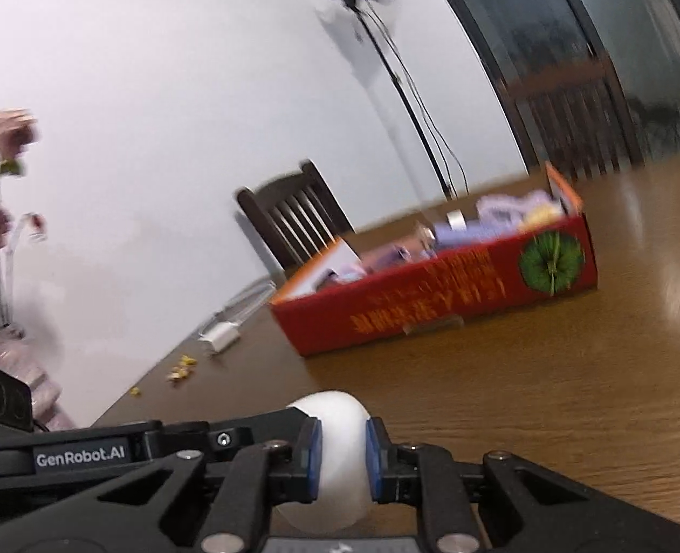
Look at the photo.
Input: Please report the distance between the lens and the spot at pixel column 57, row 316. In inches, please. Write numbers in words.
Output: twenty-four inches
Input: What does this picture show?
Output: A tilted view of a brown wooden table with an open red box full of assorted items, a small white block with a cable and some little yellowish bits, seen from behind a black gripper, with a dark chair and a pale wall beyond.
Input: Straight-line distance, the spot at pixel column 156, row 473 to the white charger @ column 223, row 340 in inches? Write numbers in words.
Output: twenty-two inches
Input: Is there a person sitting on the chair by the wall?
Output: No, it's empty
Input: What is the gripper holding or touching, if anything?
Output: A smooth, white, rounded object
